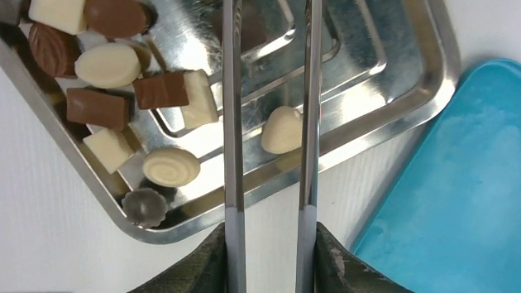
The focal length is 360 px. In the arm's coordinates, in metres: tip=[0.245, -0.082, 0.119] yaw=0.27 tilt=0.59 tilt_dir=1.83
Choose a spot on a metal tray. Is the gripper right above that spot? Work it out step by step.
Metal tray: at (390, 69)
Where the gripper would land: (271, 167)
Error right in the image ≈ 0.079 m
Error up in the image ≈ 0.065 m
Image right, in the arm's axes = (cos(yaw), sin(yaw)) = (cos(0.27), sin(0.27)) = (0.964, 0.267)
Image up, in the arm's axes = (-sin(yaw), cos(yaw)) = (-0.267, 0.964)
Move = error right × image right + error up × image up = 0.079 × (0.964, 0.267) + 0.065 × (-0.267, 0.964) = (0.059, 0.084) m
New position = tip + move = (0.245, -0.082) + (0.059, 0.084) = (0.304, 0.002) m
Length of the move = √(0.059² + 0.084²) = 0.103 m
Lined up (within 0.02 m)? 0.103 ≥ 0.02, so no
